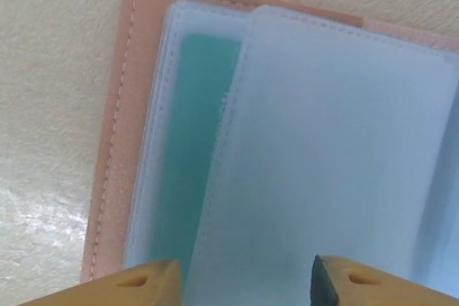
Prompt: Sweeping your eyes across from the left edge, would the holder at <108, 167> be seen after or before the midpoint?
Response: before

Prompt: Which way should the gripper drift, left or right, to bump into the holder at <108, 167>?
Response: left

